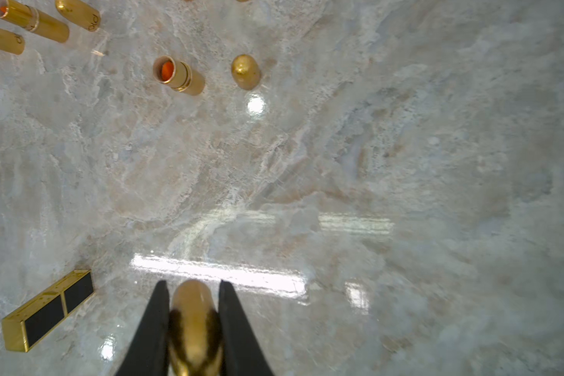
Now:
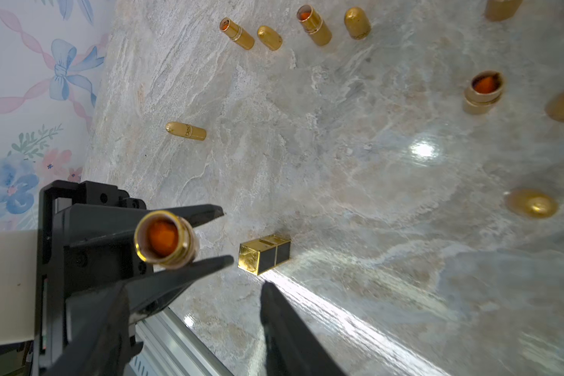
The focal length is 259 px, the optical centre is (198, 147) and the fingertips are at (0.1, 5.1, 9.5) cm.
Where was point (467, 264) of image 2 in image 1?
[221, 238]
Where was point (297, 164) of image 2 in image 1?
[75, 184]
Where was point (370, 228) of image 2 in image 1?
[150, 230]
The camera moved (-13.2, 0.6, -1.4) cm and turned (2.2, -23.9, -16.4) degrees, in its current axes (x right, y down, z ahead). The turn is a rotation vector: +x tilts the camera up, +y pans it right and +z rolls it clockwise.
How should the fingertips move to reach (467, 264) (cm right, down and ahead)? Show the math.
Match in image 1: (221, 238)
Lens distortion: small
Without the rotation = (221, 238) rotated by (-2.2, 23.9, 16.4) degrees = (307, 280)
Disparity in x = 307 - 467 = -160 px
Pixels from centre = 307 - 198 = 109 px
Depth = (focal length · move right - pixels from centre · move ahead) / disparity = (259 · (-13.2) - 109 · (-1.4)) / (-160) = (-3418.8 - (-152.6)) / (-160) = -3266.2 / (-160) = 20.4 cm
Right of the camera ≈ 21.3 cm
Down from the camera ≈ 8.7 cm
Offset = (right, down, depth) - fingertips = (21.3, 8.7, 20.4) - (0.1, 5.1, 9.5) = (21.2, 3.6, 10.9) cm
Between the fingers? no
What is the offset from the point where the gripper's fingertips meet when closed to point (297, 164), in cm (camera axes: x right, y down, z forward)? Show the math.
Match in image 1: (75, 184)
Lens distortion: small
Without the rotation = (75, 184) rotated by (-2.2, 23.9, 16.4) degrees = (184, 172)
Disparity in x = 184 - 297 = -113 px
Pixels from centre = 184 - 198 = -14 px
Depth = (focal length · move right - pixels from centre · move ahead) / disparity = (259 · (-13.2) - (-14) · (-1.4)) / (-113) = (-3418.8 - 19.6) / (-113) = -3438.4 / (-113) = 30.4 cm
Right of the camera = (x - centre x) · depth / focal length = (297 - 198) · 30.4 / 259 = 11.6 cm
Down from the camera = (y - centre y) · depth / focal length = (164 - 147) · 30.4 / 259 = 2.0 cm
Offset = (right, down, depth) - fingertips = (11.6, 2.0, 30.4) - (0.1, 5.1, 9.5) = (11.5, -3.1, 20.9) cm
Between the fingers? no
